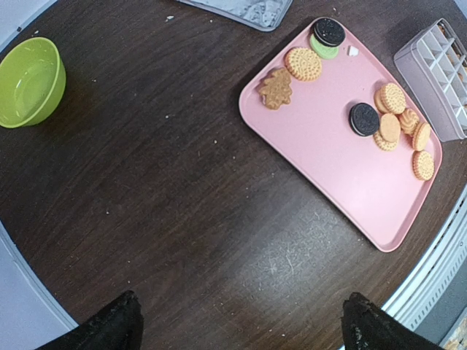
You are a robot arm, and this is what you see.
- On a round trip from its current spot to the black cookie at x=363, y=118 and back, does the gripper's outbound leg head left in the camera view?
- No
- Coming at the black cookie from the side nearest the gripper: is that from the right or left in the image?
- Left
